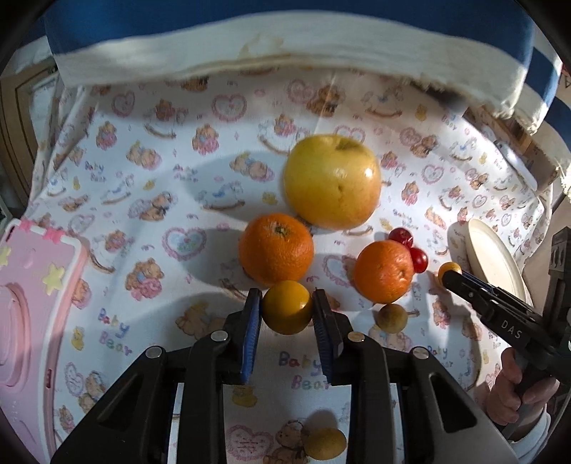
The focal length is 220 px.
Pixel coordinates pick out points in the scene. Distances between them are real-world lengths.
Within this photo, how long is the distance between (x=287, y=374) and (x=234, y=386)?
0.113 ft

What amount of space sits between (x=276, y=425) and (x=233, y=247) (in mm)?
132

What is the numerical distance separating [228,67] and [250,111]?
0.286ft

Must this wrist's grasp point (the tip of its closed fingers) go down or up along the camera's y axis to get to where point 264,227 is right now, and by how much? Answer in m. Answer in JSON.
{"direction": "up", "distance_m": 0.041}

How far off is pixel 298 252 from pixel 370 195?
7.7 centimetres

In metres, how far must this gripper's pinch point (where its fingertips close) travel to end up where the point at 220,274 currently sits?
0.051

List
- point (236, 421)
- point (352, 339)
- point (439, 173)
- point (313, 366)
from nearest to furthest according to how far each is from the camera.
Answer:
1. point (352, 339)
2. point (236, 421)
3. point (313, 366)
4. point (439, 173)

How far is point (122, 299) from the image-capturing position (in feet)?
0.394

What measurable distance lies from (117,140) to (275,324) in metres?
0.260

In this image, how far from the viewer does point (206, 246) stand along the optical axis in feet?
0.535

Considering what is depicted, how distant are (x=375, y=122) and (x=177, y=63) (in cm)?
19.4

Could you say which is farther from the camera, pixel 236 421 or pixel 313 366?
pixel 313 366

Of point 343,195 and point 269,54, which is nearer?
point 269,54

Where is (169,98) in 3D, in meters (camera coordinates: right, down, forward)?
(-0.120, -0.145, 0.171)

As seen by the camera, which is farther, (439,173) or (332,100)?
(439,173)

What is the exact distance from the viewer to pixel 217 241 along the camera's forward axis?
168 mm

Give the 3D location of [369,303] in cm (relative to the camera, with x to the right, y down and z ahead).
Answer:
(6.9, 5.3, 16.2)

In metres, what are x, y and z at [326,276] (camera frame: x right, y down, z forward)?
(0.033, 0.030, 0.170)

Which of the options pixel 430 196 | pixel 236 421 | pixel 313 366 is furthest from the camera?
pixel 430 196

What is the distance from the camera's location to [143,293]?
0.417 feet

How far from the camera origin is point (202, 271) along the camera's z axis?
0.150 metres

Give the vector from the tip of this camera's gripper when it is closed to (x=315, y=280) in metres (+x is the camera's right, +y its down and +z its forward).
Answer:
(0.024, -0.002, 0.035)

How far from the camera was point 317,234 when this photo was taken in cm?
19.6

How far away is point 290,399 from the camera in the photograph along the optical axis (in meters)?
0.108

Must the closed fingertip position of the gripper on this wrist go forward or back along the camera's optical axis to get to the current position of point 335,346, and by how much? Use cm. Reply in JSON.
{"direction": "back", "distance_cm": 6.1}

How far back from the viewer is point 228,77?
0.543 feet

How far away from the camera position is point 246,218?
7.42 inches
